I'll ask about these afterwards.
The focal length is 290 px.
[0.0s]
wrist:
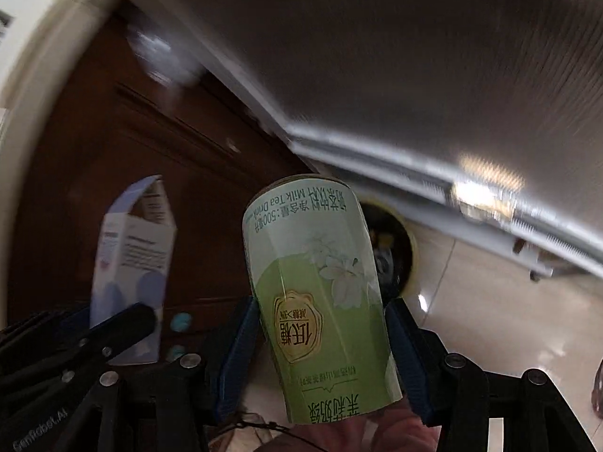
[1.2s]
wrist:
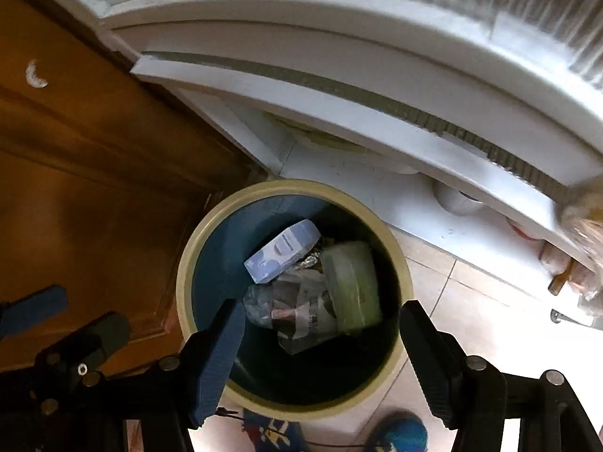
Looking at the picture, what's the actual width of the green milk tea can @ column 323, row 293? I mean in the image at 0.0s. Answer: About 0.053 m across.
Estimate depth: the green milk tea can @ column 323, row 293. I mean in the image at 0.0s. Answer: 0.115 m or so.
